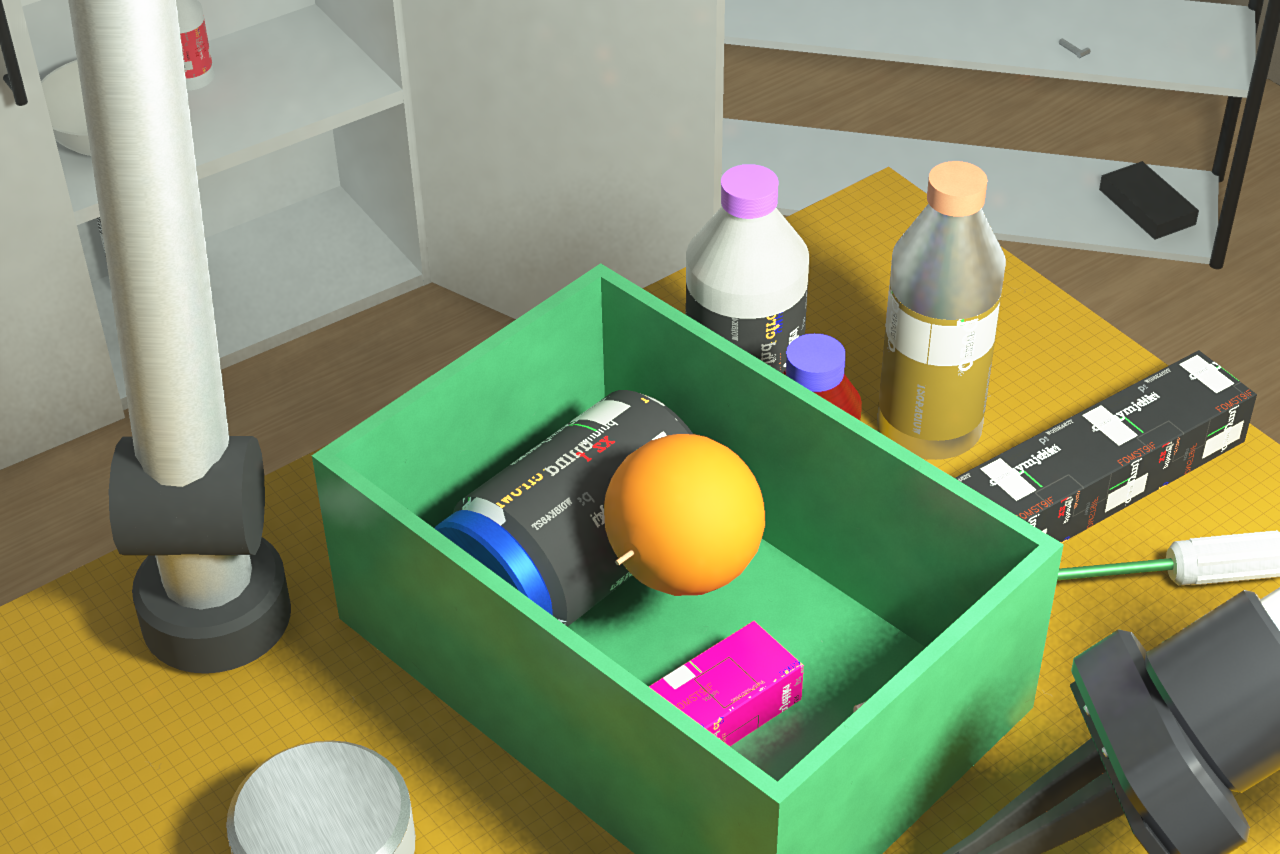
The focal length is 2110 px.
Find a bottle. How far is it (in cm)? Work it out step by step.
Pixel: (942, 319)
Edge pixels: (888, 303), (997, 317)
Size in pixels = √((997 - 888)² + (317 - 303)²) = 110 px
True size ≈ 5.8 cm
Distance = focal length × true size / size in pixels = 2110 × 5.8 / 110 = 111.3 cm
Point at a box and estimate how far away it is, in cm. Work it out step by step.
Pixel: (1119, 448)
Edge pixels: (1090, 407), (1139, 499)
Size in pixels = √((1139 - 1090)² + (499 - 407)²) = 104 px
True size ≈ 5.7 cm
Distance = focal length × true size / size in pixels = 2110 × 5.7 / 104 = 115.6 cm
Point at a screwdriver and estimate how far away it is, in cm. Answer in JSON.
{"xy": [1202, 560], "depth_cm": 109.7}
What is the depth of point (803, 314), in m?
1.151
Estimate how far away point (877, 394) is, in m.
1.224
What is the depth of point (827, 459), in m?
1.057
